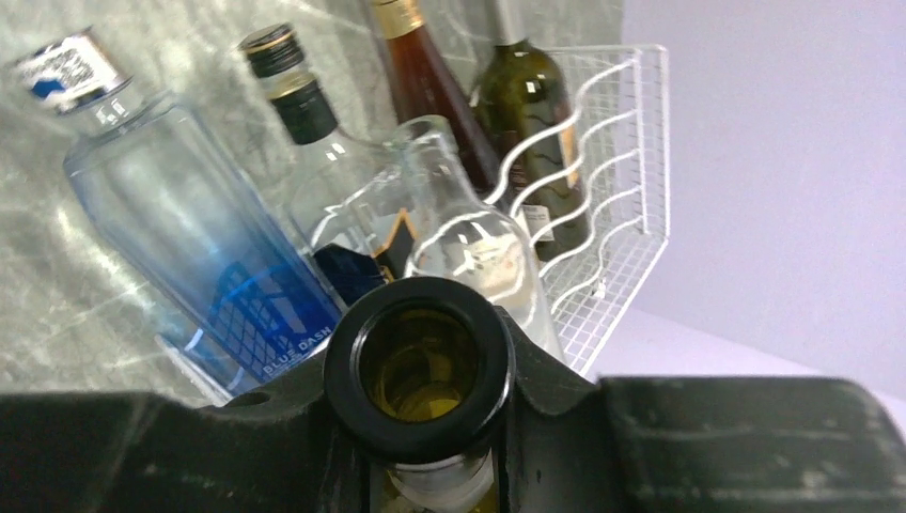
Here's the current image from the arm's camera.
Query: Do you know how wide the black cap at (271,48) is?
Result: 2.5 centimetres
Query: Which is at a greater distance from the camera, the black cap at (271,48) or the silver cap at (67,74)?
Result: the black cap
